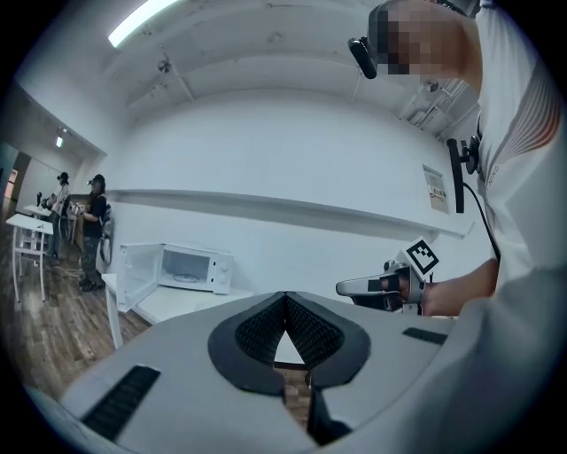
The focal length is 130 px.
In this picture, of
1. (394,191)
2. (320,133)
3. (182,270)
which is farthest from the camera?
(320,133)

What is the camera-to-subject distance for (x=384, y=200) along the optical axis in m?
0.977

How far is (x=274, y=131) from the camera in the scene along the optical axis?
3.693ft

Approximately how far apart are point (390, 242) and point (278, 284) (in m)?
1.082

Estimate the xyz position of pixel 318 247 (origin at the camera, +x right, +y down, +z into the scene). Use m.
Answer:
(0.279, 0.173, 1.071)

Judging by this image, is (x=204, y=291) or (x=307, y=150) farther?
(x=307, y=150)

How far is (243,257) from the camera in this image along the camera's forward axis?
42.19 inches

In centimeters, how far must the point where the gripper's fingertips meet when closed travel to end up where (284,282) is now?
99.5

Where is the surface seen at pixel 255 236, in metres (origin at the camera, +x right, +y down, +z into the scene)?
(-0.242, 0.079, 1.104)

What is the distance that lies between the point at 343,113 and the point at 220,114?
4.729 feet

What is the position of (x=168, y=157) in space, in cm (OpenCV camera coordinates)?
(-132.3, -79.6, 114.3)

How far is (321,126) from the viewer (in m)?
1.128

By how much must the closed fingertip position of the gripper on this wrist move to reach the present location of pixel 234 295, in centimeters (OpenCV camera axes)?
(-32.7, 38.5, 65.7)

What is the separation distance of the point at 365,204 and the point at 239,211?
1.064m

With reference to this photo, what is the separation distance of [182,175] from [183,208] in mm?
340

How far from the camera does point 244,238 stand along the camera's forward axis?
1.102 m

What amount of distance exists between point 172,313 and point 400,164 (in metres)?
2.047

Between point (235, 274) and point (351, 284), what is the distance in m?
1.036

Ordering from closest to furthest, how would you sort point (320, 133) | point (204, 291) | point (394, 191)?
1. point (204, 291)
2. point (394, 191)
3. point (320, 133)

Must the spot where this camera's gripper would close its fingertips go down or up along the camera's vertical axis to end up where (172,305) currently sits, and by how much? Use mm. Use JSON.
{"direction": "down", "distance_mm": 306}

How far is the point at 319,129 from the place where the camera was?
112.0 cm

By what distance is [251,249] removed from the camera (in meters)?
1.083

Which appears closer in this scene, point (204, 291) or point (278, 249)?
point (204, 291)

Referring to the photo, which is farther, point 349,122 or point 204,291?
point 349,122

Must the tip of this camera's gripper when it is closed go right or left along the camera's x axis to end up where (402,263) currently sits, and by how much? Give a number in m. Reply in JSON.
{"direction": "right", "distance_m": 0.194}

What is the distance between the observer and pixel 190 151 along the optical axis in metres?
1.134

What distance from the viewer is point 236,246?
1.091m
